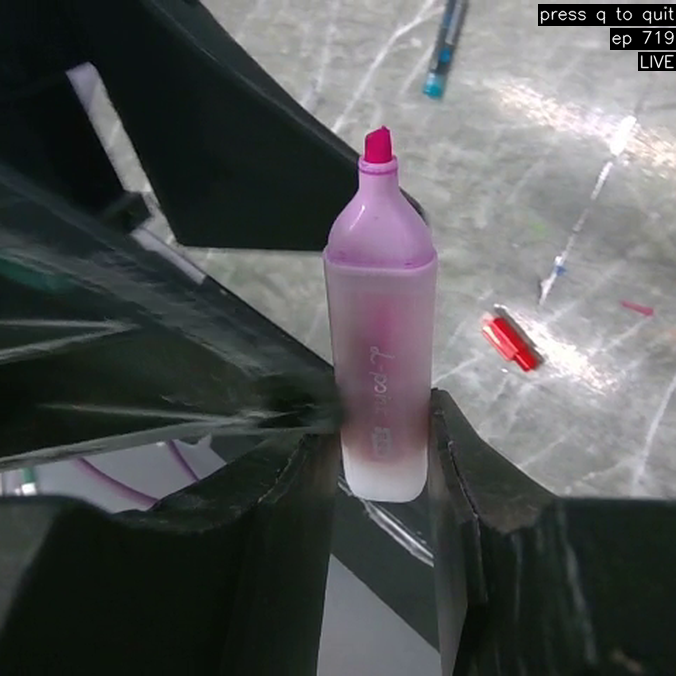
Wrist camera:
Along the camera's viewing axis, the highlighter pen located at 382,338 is 4.7 in out.
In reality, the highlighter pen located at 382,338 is 0.9 in wide.
